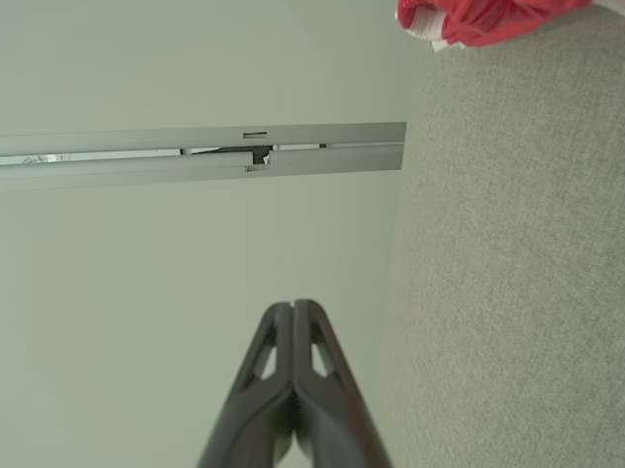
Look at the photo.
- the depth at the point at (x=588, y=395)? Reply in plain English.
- Around 7.5 in.
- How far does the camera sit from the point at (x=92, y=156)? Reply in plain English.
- Estimated at 24.7 in.
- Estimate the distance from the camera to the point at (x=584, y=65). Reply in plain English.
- Close to 7.8 in.
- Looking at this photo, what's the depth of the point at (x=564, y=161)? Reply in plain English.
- It's about 8.2 in away.
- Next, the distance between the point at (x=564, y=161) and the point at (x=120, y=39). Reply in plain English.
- The distance is about 20.6 in.
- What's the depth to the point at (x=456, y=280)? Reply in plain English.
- Around 12.2 in.
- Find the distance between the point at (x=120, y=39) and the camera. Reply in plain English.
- I'd say 22.3 in.
